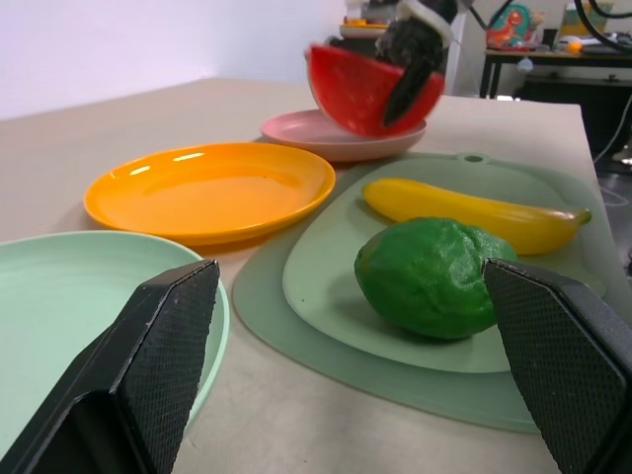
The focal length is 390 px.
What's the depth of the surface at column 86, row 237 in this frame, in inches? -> 10 inches.
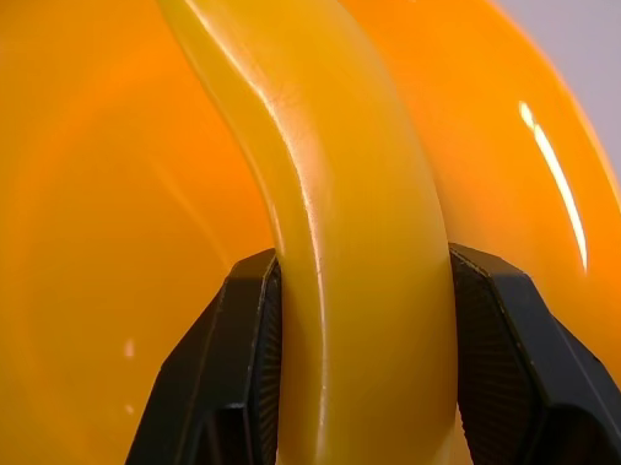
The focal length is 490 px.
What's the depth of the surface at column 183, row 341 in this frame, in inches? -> 3 inches.
